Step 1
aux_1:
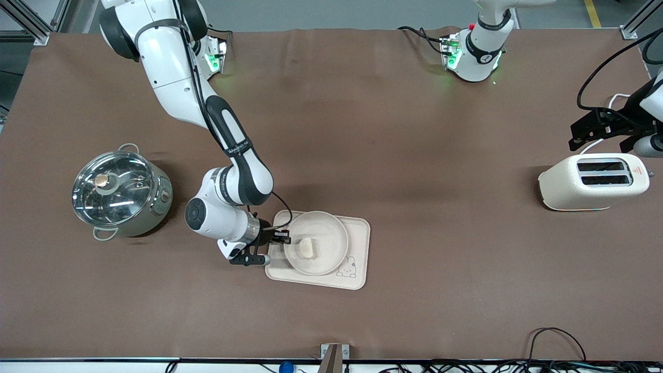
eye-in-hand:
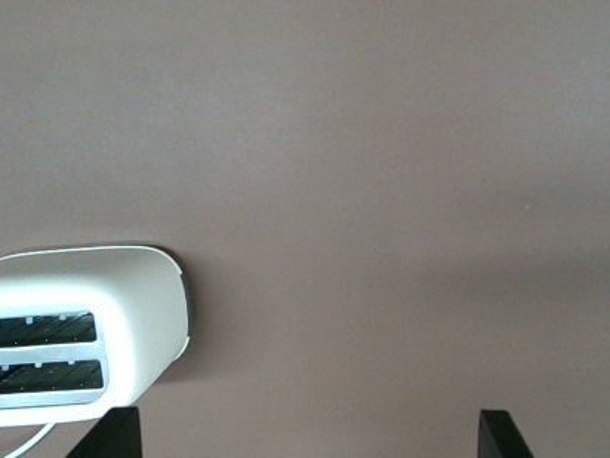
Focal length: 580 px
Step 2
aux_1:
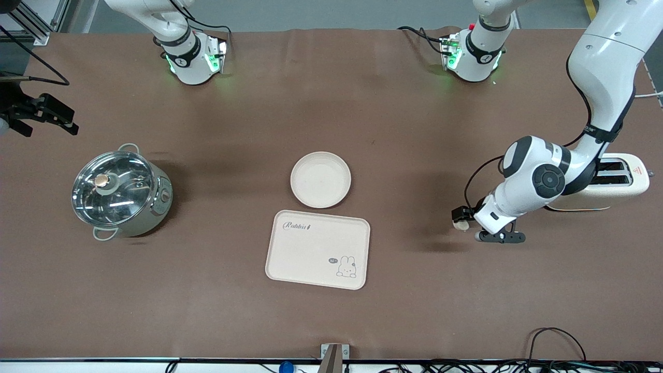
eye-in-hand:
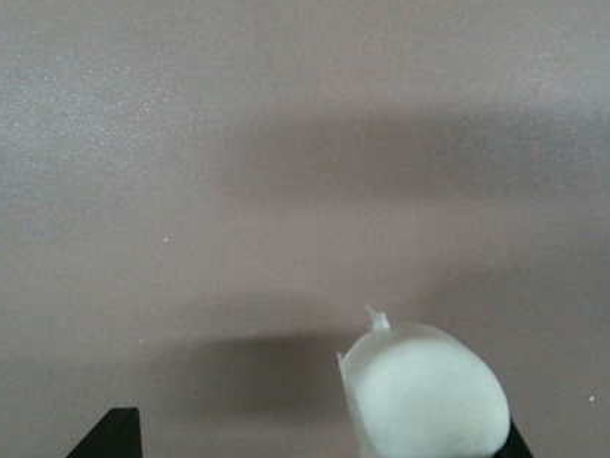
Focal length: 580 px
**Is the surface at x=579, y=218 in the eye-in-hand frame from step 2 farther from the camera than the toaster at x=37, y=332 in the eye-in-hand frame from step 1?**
No.

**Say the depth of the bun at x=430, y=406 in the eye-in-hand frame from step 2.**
About 13.0 cm.

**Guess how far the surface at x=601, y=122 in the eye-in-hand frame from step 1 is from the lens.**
About 58.4 cm.

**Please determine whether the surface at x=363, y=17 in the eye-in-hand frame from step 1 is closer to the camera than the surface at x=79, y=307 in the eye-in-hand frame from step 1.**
No.

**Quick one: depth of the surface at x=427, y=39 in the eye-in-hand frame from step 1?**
About 58.9 cm.

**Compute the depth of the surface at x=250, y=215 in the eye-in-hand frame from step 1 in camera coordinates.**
About 62.9 cm.

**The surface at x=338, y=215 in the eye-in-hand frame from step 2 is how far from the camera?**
About 20.0 cm.

